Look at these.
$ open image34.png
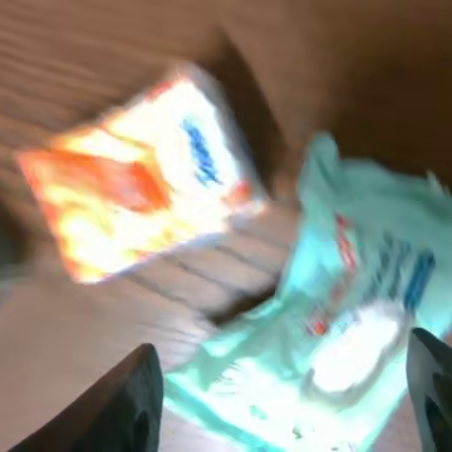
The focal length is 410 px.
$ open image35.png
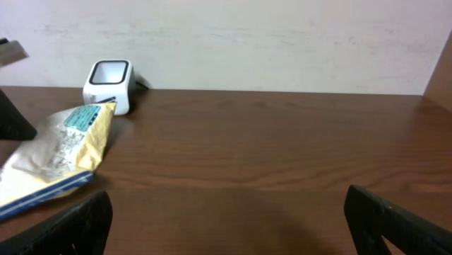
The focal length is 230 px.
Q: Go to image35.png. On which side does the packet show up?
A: left
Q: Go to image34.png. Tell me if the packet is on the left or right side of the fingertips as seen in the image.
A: left
